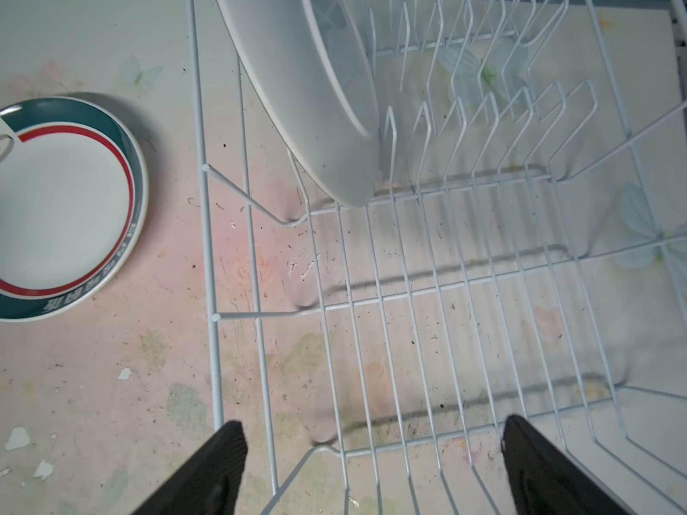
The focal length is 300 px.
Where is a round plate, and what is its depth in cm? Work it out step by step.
Position in the image: (45, 205)
Opposite edges: (44, 97), (44, 317)
Span in the image = 317 − 97 = 220 px
Physical span ≈ 20.4 cm
Distance from the camera = focal length × physical span / span in the image = 300 × 20.4 / 220 = 27.8 cm
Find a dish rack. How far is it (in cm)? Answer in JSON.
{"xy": [443, 185], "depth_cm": 30.1}
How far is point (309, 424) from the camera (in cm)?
26.3
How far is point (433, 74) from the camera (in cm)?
32.3
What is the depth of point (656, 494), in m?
0.253
